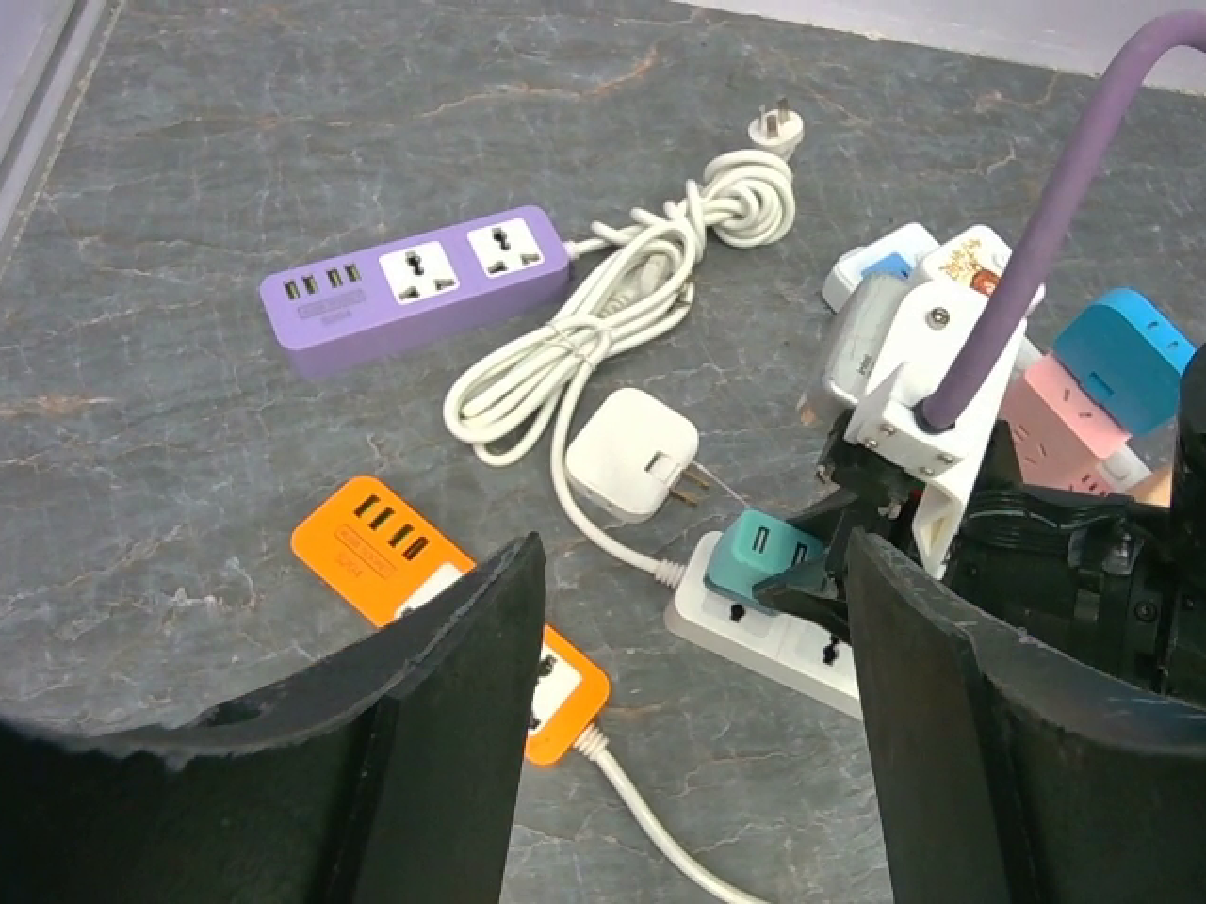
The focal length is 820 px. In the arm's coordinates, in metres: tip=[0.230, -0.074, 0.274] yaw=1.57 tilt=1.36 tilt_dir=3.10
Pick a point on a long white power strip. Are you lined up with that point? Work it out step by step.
Long white power strip: pixel (775, 645)
Going straight down, the gripper lands at: (600, 744)
Gap right in the picture ≈ 0.080 m
Gap up in the picture ≈ 0.044 m
Picture right, in the arm's axes = (cos(yaw), sin(yaw)) = (cos(1.57), sin(1.57)) = (0.001, 1.000)
Picture up, in the arm's axes = (-sin(yaw), cos(yaw)) = (-1.000, 0.001)
Move = gap right × picture right + gap up × picture up = 0.080 × (0.001, 1.000) + 0.044 × (-1.000, 0.001) = (-0.044, 0.080) m
Goal = tip + move = (0.230, -0.074) + (-0.044, 0.080) = (0.186, 0.006) m
Distance to move = √((-0.044)² + 0.080²) = 0.091 m
Lined up (within 0.02 m)? 0.091 ≥ 0.02, so no
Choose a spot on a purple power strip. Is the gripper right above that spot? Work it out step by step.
Purple power strip: pixel (381, 300)
Going straight down, the gripper lands at: (600, 744)
Gap right in the picture ≈ -0.127 m
Gap up in the picture ≈ 0.215 m
Picture right, in the arm's axes = (cos(yaw), sin(yaw)) = (cos(1.57), sin(1.57)) = (0.001, 1.000)
Picture up, in the arm's axes = (-sin(yaw), cos(yaw)) = (-1.000, 0.001)
Move = gap right × picture right + gap up × picture up = -0.127 × (0.001, 1.000) + 0.215 × (-1.000, 0.001) = (-0.215, -0.127) m
Goal = tip + move = (0.230, -0.074) + (-0.215, -0.127) = (0.015, -0.201) m
Distance to move = √((-0.215)² + (-0.127)²) = 0.250 m
Lined up (within 0.02 m)? 0.250 ≥ 0.02, so no
